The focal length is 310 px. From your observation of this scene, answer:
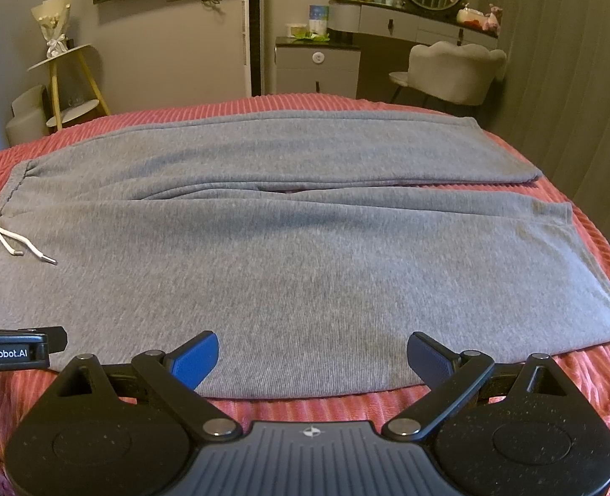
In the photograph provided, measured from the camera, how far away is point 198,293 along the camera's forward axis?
254 millimetres

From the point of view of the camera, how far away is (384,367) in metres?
0.208

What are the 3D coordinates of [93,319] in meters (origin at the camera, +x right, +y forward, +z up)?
(-0.187, 0.227, -0.061)

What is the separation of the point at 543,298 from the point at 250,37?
1631mm

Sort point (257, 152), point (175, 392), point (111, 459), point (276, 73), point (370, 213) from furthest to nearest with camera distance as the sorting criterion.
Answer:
point (276, 73) > point (257, 152) > point (370, 213) > point (175, 392) > point (111, 459)

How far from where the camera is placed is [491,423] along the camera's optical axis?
50 mm

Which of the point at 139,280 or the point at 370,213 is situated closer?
the point at 139,280

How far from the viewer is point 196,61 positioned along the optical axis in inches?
61.91

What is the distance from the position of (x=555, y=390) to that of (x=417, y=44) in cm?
158.6

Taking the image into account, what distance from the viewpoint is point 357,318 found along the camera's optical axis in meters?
0.239

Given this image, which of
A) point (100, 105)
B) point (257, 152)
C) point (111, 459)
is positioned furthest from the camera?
point (100, 105)

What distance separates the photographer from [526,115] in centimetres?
106.4

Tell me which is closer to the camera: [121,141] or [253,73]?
[121,141]

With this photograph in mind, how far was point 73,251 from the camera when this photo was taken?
0.278 metres

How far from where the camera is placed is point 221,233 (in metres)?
0.290

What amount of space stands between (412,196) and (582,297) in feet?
0.792

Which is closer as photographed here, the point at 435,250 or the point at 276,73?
the point at 435,250

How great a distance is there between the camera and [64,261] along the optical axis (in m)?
0.271

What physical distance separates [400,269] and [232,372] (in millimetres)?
170

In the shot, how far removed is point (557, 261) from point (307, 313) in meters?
0.310

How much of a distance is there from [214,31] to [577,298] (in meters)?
1.974

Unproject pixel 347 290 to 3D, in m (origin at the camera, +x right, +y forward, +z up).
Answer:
(0.035, 0.257, -0.035)

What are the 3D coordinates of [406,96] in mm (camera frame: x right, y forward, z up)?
(498, 1387, 760)
